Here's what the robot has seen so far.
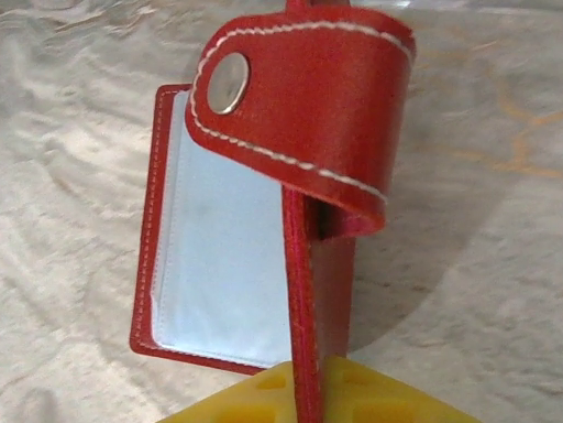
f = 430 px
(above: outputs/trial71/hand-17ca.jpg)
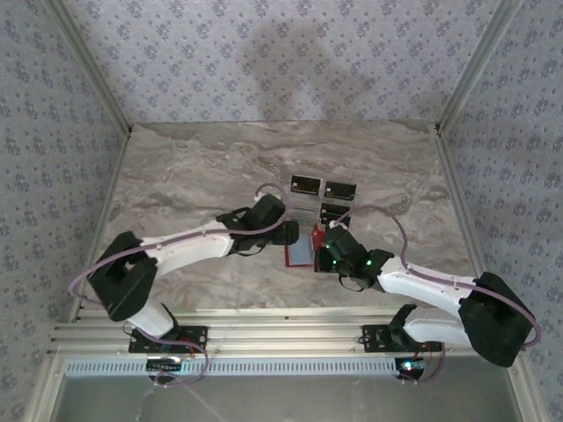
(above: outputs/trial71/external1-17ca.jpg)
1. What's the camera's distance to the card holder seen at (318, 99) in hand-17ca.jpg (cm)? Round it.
5
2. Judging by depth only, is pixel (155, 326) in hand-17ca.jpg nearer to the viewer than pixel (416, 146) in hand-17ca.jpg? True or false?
false
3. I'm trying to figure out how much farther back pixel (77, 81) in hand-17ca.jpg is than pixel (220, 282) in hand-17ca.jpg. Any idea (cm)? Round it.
5
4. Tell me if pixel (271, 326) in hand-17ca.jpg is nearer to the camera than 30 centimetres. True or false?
true
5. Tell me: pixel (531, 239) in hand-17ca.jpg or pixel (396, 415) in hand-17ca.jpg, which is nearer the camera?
pixel (396, 415) in hand-17ca.jpg
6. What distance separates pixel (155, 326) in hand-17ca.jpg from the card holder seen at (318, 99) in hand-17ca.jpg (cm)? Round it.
14
